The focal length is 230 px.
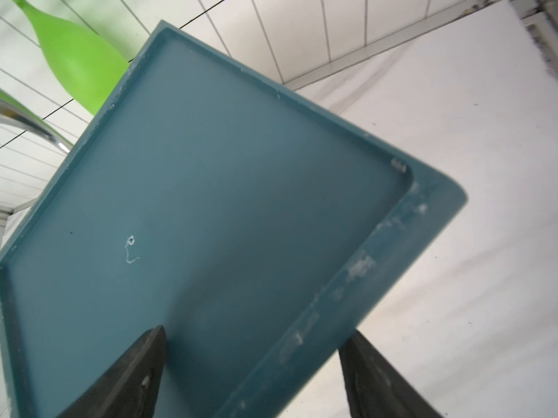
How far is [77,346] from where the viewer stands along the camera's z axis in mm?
110

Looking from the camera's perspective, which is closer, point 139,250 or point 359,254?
point 359,254

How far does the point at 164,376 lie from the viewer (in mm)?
90

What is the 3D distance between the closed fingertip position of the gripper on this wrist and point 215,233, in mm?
45

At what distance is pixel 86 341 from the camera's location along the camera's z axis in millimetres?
109

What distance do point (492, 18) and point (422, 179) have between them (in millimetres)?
378

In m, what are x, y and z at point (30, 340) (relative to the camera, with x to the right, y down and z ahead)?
(-0.148, 0.073, 0.123)

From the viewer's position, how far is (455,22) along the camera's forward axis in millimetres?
324

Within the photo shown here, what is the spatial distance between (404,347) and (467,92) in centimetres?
27.7

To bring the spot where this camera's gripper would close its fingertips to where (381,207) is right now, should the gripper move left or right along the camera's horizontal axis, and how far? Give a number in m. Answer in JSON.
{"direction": "right", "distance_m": 0.044}

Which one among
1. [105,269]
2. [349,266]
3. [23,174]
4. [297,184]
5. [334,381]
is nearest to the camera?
[349,266]

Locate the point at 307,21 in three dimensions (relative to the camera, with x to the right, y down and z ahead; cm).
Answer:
(3.4, -22.8, 31.1)

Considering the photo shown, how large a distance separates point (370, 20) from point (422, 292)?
32.1cm

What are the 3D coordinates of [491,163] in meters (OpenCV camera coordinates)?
(0.221, -0.045, 0.274)

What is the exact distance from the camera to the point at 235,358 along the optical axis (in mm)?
84

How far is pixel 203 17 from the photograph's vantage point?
0.285 metres

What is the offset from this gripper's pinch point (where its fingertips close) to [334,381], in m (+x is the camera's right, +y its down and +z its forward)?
(0.069, 0.123, 0.168)

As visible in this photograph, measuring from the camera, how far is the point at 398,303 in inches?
10.42

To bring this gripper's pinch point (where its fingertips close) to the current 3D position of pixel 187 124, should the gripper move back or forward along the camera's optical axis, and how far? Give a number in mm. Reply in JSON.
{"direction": "forward", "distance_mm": 31}

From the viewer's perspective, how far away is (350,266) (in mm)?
72

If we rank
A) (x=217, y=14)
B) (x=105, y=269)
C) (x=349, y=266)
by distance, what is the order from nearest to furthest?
(x=349, y=266) → (x=105, y=269) → (x=217, y=14)

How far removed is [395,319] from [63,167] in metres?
0.324

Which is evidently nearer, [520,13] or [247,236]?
[247,236]

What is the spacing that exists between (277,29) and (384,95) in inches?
6.51

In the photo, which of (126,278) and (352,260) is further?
(126,278)

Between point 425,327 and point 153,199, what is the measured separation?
276mm

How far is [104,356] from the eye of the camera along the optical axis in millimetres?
103
